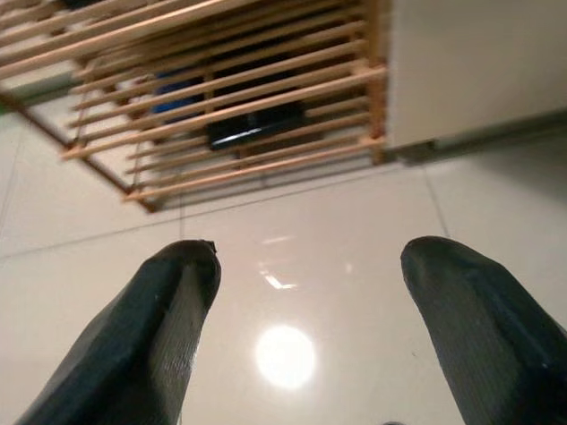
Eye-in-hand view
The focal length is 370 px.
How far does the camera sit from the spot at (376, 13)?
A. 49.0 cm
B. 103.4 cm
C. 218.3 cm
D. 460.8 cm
A
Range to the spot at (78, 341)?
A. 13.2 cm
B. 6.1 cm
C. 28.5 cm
B
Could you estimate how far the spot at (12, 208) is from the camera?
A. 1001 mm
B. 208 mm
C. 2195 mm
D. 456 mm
A
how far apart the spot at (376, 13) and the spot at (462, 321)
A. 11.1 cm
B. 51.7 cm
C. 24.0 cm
B
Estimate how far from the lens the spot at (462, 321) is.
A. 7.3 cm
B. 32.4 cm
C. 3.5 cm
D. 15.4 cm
A
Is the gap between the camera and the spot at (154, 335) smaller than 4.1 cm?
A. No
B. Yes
A
